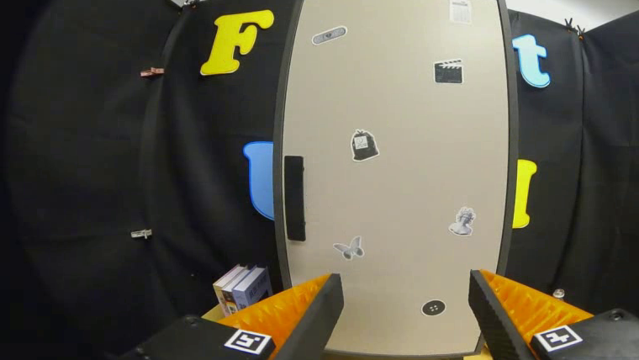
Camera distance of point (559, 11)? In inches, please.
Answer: 29.1 inches
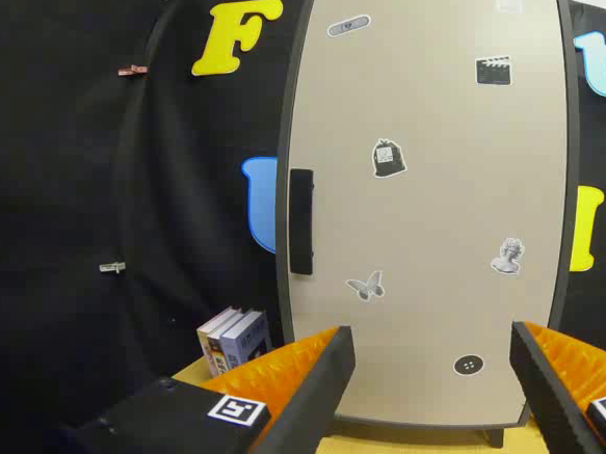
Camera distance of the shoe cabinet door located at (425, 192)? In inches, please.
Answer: 15.3 inches
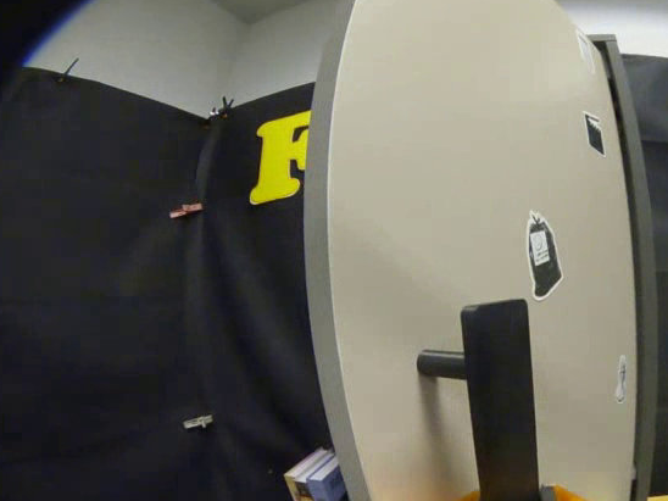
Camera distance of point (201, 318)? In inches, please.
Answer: 48.0 inches
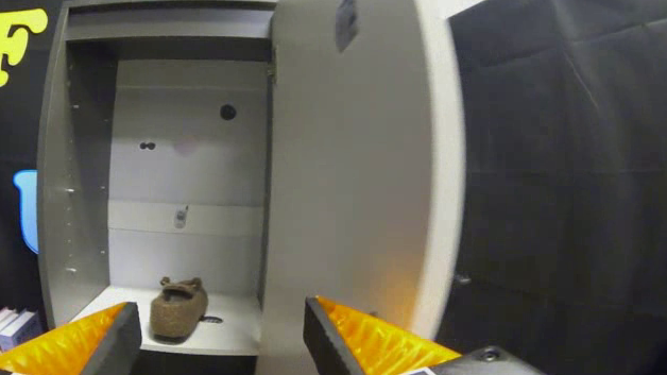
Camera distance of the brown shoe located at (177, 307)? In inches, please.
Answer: 19.0 inches
